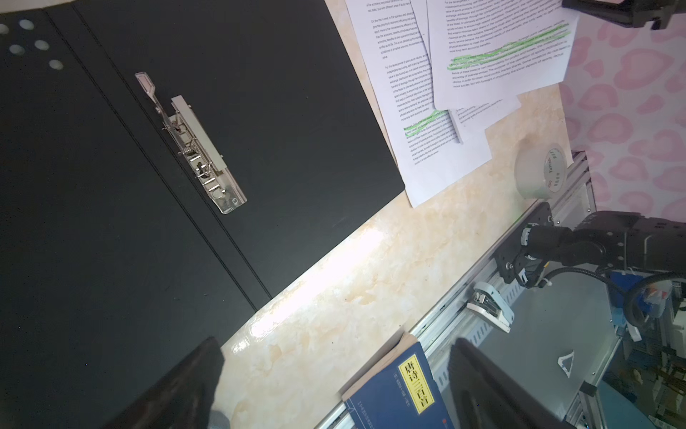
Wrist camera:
- How wide should I open the fingers to get around the stapler in cm? Round it. Format: JSON
- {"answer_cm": 5}
- To pick up the white tape roll, how wide is it across in cm? Round it. Format: JSON
- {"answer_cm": 10}
- Which is farther out, the yellow label or the metal clip seen at <182, 124>? Format: JSON
- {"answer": "yellow label"}
